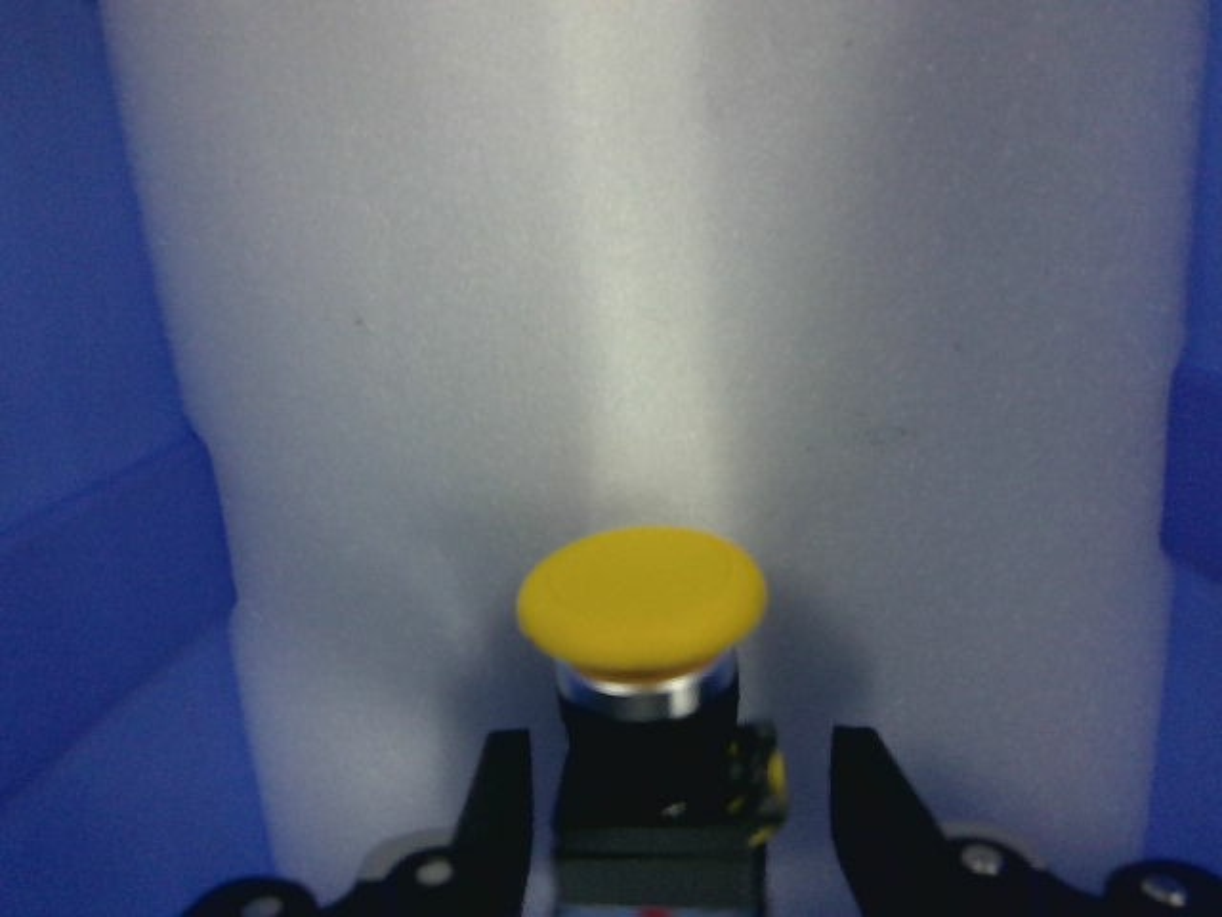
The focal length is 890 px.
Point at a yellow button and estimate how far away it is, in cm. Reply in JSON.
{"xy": [631, 602], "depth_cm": 13.9}
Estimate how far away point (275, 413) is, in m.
0.159
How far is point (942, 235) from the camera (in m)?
0.147
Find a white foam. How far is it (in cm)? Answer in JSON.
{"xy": [808, 281], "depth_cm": 15.0}
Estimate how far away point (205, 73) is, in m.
0.145
